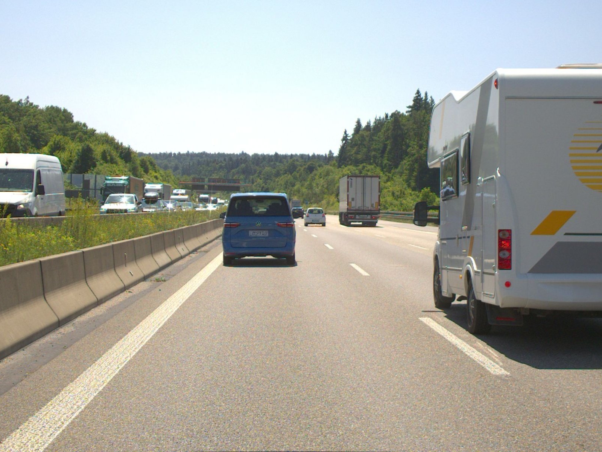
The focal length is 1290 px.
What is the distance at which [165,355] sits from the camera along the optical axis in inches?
508

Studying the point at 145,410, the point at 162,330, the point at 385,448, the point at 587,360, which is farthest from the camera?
the point at 162,330

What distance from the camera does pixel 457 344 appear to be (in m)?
14.1

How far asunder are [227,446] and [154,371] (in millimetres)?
3736

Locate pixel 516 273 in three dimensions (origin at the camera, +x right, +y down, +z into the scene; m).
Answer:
(2.17, 0.47, 13.01)

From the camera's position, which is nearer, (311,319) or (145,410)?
(145,410)

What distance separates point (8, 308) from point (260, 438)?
19.1ft

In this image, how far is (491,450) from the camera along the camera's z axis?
314 inches

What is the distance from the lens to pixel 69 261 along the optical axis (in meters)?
17.3

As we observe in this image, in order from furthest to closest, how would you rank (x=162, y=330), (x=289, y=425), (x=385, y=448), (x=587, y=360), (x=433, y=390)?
(x=162, y=330) → (x=587, y=360) → (x=433, y=390) → (x=289, y=425) → (x=385, y=448)

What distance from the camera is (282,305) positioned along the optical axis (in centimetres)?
1900

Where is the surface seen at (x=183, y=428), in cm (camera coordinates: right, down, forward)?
(-80, 136, 875)

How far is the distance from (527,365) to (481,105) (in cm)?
427

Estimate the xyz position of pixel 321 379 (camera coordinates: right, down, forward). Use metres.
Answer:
(0.18, 1.32, 11.14)

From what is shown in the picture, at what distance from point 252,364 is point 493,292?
3.55m

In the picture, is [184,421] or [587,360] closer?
[184,421]

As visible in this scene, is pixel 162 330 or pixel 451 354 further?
pixel 162 330

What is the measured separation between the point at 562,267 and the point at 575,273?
0.44 feet

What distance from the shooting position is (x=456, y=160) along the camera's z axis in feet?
58.0

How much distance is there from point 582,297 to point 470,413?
298 centimetres

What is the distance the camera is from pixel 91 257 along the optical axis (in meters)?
19.2

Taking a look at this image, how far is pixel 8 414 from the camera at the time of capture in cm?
920

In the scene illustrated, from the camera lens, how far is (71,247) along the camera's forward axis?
729 inches
